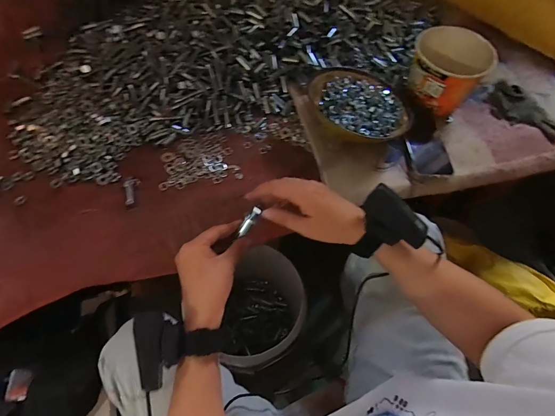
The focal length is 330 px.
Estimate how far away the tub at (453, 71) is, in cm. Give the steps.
Endpoints: (481, 35), (420, 100)
True span ≈ 17.5 cm
Apparent span = √((481 − 420)² + (100 − 35)²) = 89 px
Depth = focal length × true span ÷ apparent span = 330 × 17.5 ÷ 89 = 64.9 cm
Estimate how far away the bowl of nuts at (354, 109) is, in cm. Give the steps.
Endpoints: (310, 80), (407, 131)
True span ≈ 20.4 cm
Apparent span = √((407 − 310)² + (131 − 80)²) = 110 px
Depth = focal length × true span ÷ apparent span = 330 × 20.4 ÷ 110 = 61.2 cm
